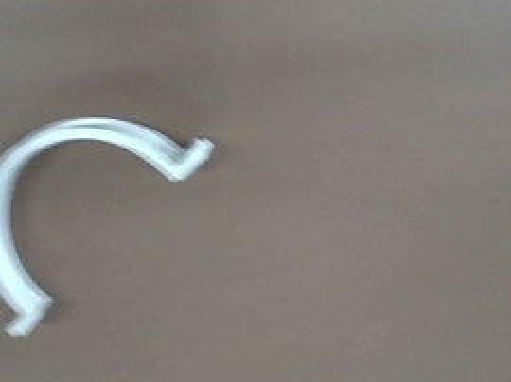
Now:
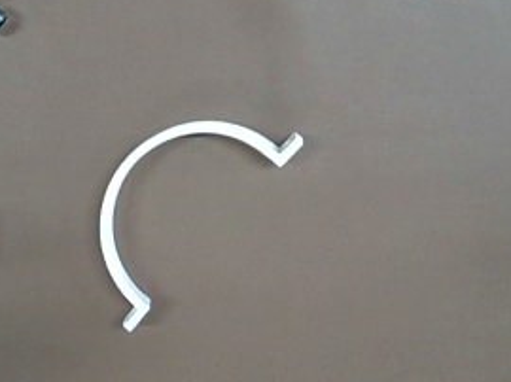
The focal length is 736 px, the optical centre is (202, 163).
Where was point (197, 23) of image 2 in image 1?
[88, 3]
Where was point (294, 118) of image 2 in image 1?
[203, 120]
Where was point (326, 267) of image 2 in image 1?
[238, 283]
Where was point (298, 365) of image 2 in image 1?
[205, 378]
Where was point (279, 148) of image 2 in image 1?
[182, 155]
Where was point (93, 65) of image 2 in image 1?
out of view
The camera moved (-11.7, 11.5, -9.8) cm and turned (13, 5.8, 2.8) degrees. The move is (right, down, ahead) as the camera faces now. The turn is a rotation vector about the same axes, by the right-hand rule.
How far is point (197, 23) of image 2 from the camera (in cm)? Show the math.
Match in image 1: (88, 3)
Lens distortion: small
With the camera's turn undone = (88, 3) rotated by (-13, -5.8, -2.8) degrees = (10, 179)
Shift in x = 10 - 197 = -187 px
Pixels from centre = 10 - 202 = -192 px
Depth = (focal length × move right - pixels from centre × move ahead) / shift = (736 × (-11.7) - (-192) × (-9.8)) / (-187) = (-8611.2 - 1881.6) / (-187) = -10492.8 / (-187) = 56.1 cm
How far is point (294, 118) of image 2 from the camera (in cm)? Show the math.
Match in image 1: (203, 120)
Lens distortion: small
With the camera's turn undone = (203, 120) rotated by (-13, -5.8, -2.8) degrees = (129, 290)
Shift in y = 290 - 118 = 172 px
Pixels from centre = 290 - 163 = 127 px
Depth = (focal length × move down - pixels from centre × move ahead) / shift = (736 × 11.5 - 127 × (-9.8)) / 172 = (8464 - (-1244.6)) / 172 = 9708.6 / 172 = 56.4 cm
